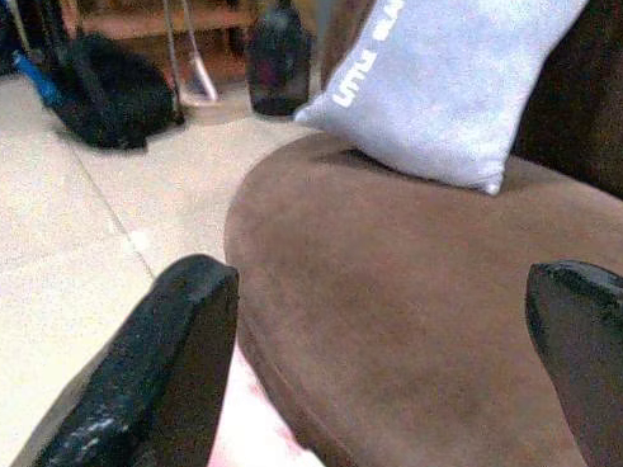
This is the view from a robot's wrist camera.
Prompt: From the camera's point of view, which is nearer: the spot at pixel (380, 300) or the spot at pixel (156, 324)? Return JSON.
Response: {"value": "spot at pixel (156, 324)"}

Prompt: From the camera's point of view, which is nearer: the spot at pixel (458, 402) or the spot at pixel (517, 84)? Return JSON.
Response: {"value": "spot at pixel (458, 402)"}

